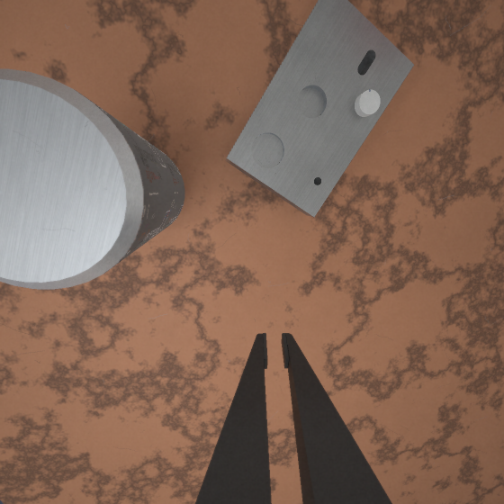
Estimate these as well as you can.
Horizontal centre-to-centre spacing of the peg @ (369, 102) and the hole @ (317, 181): 62 millimeters
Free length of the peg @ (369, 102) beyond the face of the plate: 6 millimeters
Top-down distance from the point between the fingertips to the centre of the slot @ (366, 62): 176 millimeters
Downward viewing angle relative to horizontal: 74°
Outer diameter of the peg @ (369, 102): 16 millimeters
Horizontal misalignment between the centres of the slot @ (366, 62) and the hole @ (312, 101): 46 millimeters
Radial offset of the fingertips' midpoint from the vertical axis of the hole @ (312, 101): 138 millimeters
